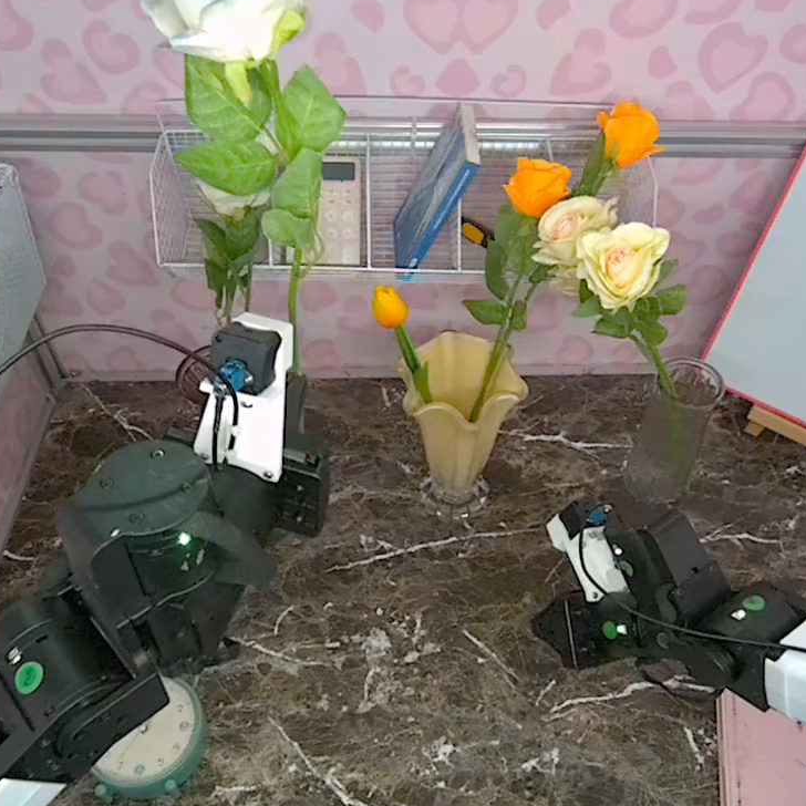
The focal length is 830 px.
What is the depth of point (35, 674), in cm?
39.7
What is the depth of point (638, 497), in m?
1.085
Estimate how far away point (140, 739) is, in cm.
86.0
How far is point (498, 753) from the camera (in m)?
0.876
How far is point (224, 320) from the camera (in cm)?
93.6
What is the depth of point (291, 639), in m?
0.963
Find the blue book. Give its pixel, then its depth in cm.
(432, 203), 91.2 cm
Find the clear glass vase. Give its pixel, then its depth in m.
(686, 388), 1.002 m
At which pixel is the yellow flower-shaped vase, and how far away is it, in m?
(455, 441), 0.940 m
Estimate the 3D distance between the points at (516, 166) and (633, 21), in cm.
22.5
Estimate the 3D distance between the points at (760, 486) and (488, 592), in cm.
40.7
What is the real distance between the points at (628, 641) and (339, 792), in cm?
35.7
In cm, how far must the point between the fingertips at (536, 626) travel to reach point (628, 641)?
14.4
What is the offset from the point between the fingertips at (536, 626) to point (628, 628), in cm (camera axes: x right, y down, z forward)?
5.7, -2.8, -13.3
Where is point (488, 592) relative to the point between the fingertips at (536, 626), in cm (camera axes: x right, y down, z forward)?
-3.2, -0.3, 16.4
